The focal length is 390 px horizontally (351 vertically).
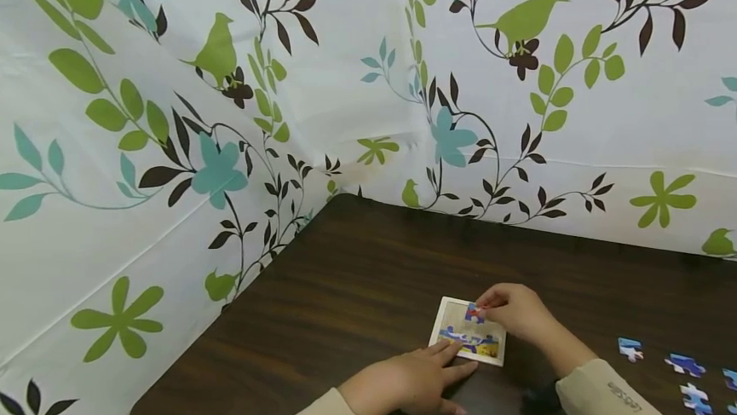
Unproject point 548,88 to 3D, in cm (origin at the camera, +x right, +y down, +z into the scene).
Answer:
(26.5, -19.5, 53.7)

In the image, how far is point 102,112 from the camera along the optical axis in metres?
0.398

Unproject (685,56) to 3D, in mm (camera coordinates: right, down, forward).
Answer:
(420, -221, 459)

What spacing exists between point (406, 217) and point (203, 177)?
48.7 centimetres

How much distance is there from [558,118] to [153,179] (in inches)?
21.82

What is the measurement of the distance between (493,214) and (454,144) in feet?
0.689

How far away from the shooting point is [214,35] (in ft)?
1.481

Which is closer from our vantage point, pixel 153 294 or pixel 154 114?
pixel 154 114

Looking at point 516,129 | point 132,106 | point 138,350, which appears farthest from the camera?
point 516,129

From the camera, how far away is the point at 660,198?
61.3 centimetres

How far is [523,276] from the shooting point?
711 mm

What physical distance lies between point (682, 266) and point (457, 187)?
463mm

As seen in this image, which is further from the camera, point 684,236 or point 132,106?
point 684,236

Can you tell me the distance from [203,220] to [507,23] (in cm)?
51.8

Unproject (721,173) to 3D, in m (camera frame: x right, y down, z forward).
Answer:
(0.548, -0.056, 0.547)

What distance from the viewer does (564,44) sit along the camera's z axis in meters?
0.493

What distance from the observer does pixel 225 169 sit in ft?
1.892

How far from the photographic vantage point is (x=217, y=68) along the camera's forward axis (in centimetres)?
46.2

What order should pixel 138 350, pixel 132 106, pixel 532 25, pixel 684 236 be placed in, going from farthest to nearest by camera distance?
pixel 684 236 → pixel 138 350 → pixel 532 25 → pixel 132 106

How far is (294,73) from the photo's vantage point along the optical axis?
0.611 meters

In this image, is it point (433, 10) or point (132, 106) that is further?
point (433, 10)

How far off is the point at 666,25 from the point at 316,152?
565 mm

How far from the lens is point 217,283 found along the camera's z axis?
648mm
